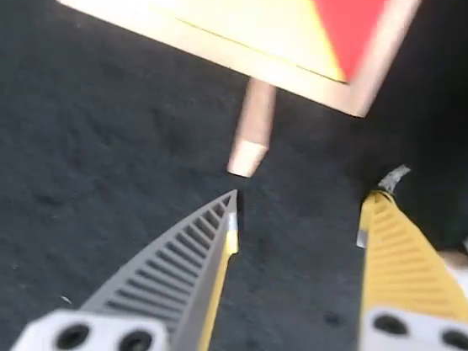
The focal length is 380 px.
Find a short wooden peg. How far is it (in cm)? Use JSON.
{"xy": [253, 127], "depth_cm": 14.7}
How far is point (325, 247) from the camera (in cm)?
18.3
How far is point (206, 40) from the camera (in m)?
0.145
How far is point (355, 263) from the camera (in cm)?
18.4
